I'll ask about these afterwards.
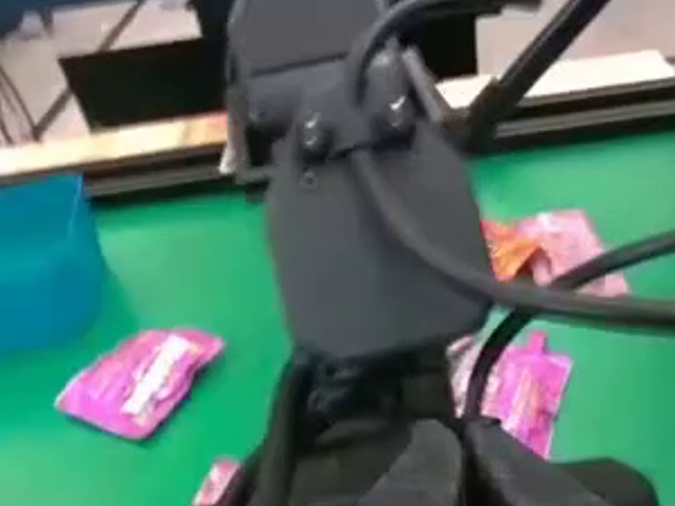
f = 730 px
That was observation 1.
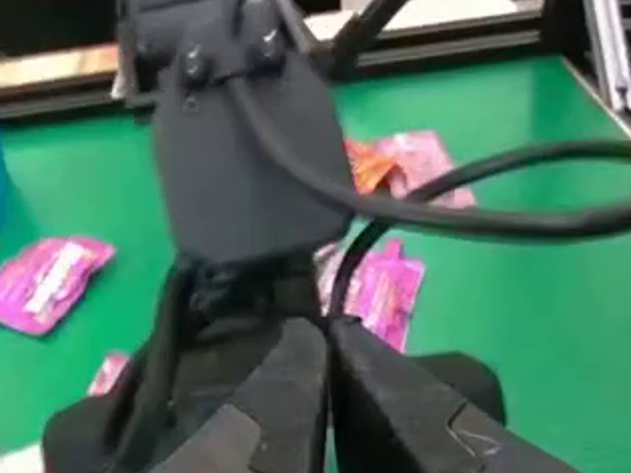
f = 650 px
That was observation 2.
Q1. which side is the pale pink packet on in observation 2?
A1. Left

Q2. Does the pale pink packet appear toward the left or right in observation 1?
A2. Left

